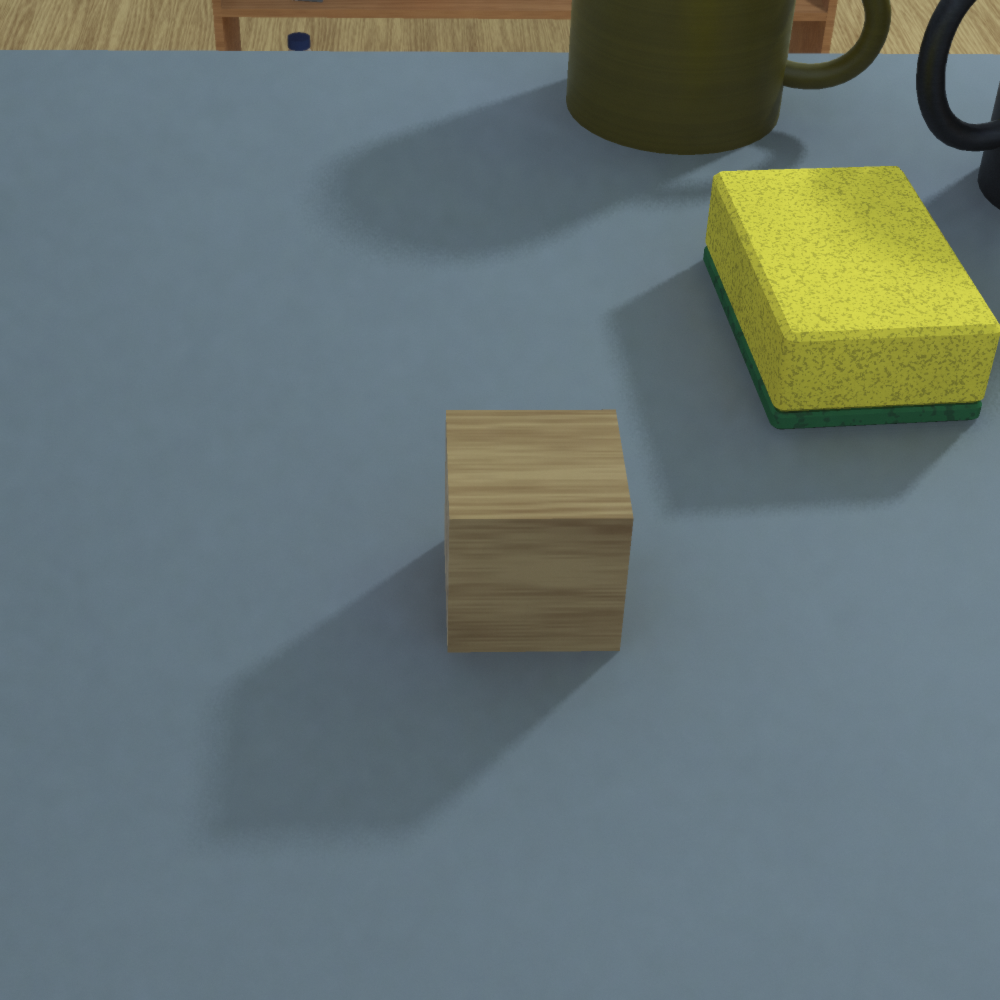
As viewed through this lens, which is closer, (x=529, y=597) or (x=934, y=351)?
(x=529, y=597)

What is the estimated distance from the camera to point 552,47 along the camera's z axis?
8.541ft

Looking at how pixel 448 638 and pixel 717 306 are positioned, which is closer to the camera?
pixel 448 638

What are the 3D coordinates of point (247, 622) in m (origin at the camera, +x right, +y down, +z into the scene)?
(-0.066, 0.032, 0.441)

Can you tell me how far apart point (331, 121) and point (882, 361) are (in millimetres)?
264

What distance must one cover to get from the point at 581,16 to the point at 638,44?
0.099 ft

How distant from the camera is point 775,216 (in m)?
0.545

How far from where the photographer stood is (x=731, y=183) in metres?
0.562

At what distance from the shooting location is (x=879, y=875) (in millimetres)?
383

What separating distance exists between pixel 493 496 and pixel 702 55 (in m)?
0.277

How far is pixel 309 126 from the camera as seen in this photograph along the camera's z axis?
0.659 meters

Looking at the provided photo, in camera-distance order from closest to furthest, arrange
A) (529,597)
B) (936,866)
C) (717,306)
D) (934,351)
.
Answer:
1. (936,866)
2. (529,597)
3. (934,351)
4. (717,306)

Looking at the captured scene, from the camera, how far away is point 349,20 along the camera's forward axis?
2.659 metres

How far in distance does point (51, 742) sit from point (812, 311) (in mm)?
250

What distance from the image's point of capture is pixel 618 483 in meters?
0.419

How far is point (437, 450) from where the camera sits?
0.501 meters

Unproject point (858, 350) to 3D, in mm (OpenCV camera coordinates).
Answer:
(105, -44, 497)
